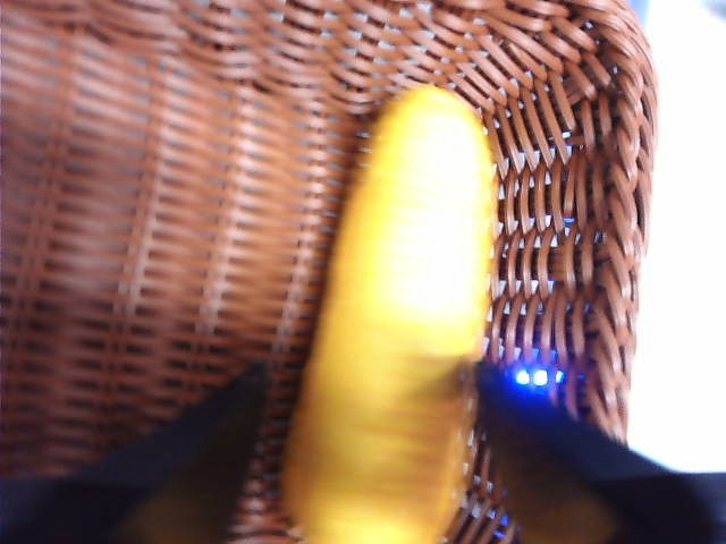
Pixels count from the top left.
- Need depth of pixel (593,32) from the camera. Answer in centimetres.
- 15.8 cm
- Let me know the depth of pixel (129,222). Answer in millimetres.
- 140 mm
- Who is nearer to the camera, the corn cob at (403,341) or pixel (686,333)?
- the corn cob at (403,341)
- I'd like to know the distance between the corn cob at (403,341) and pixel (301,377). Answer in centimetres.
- 4.3 cm
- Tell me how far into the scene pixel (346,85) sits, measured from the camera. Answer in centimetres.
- 16.4 cm
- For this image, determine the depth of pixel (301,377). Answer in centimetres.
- 16.4 cm
